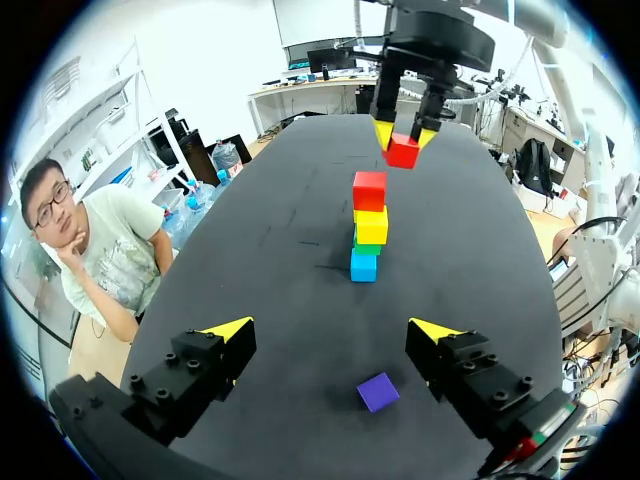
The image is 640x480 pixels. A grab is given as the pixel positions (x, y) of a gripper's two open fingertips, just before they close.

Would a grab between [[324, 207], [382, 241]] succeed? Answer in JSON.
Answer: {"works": false, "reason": "slips"}

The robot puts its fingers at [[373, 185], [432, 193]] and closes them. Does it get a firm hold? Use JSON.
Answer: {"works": false, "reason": "misses"}

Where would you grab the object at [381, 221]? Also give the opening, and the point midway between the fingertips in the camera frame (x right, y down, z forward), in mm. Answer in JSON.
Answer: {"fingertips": [[343, 209], [396, 210]], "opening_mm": 55, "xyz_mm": [42, -36, 213]}

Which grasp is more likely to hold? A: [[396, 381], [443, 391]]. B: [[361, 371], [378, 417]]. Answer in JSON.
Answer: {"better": "B", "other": "finger_hits_object"}

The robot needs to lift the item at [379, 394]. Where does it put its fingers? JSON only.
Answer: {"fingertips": [[353, 404], [398, 378]]}

